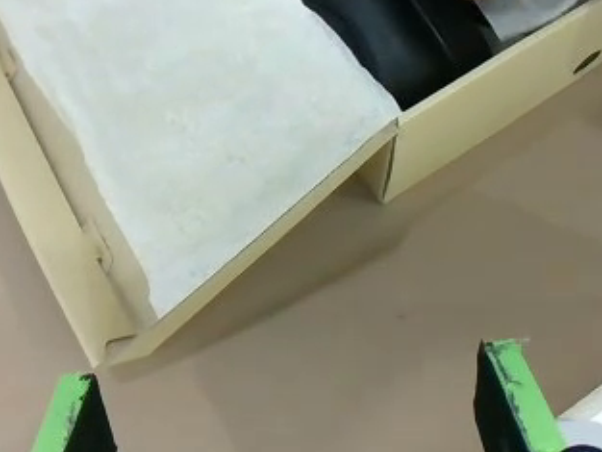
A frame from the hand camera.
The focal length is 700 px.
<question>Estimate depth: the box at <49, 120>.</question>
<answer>About 480 mm from the camera.</answer>
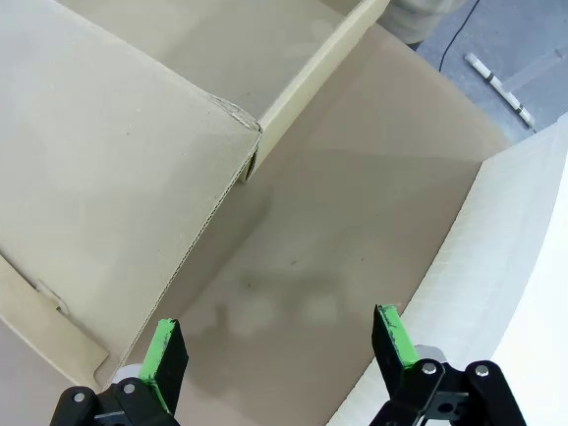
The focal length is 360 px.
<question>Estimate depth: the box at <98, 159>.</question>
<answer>About 187 mm from the camera.</answer>
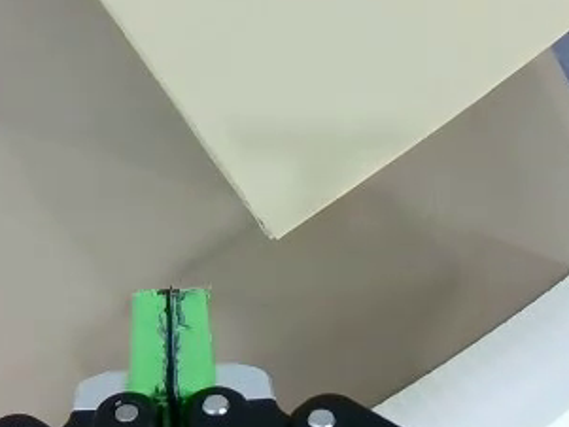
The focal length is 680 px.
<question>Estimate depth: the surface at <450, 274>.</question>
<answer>About 454 mm from the camera.</answer>
